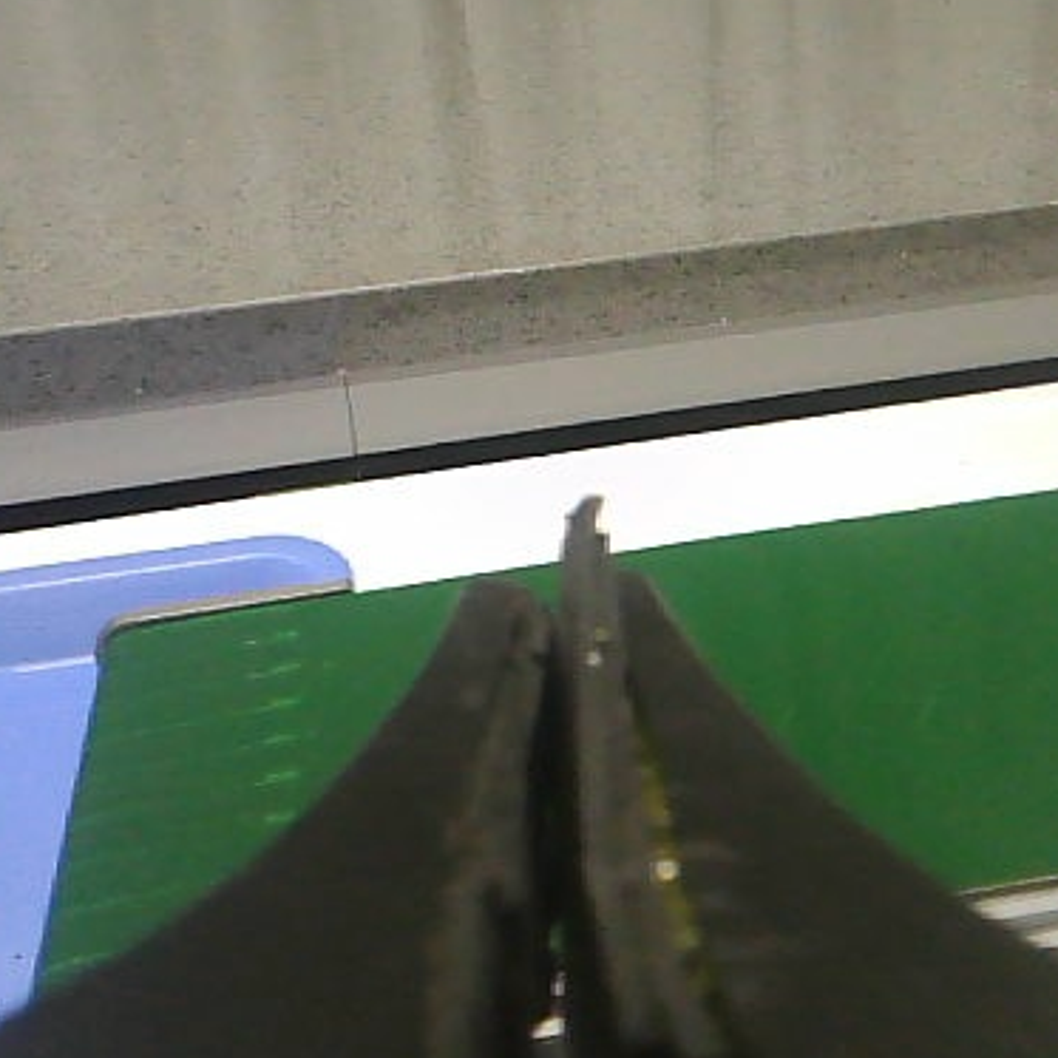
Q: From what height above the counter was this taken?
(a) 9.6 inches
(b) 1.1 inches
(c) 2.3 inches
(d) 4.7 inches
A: a
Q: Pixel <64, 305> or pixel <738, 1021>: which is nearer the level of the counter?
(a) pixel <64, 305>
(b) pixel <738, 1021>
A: a
